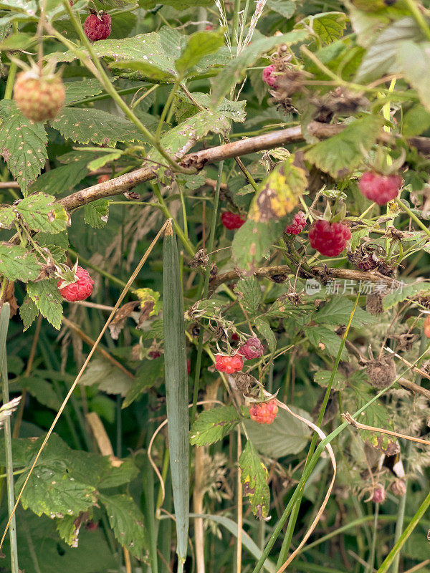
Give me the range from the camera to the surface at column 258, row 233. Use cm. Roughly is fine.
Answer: 32
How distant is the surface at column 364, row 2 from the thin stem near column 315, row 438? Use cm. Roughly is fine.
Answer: 23
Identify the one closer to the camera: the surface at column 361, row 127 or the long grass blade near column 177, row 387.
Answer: surface at column 361, row 127
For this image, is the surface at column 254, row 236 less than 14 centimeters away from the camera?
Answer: no
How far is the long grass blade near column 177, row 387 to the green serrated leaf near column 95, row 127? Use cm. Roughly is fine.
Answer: 15
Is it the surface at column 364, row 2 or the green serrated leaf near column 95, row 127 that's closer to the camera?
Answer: surface at column 364, row 2
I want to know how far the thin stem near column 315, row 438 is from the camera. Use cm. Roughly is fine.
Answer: 43
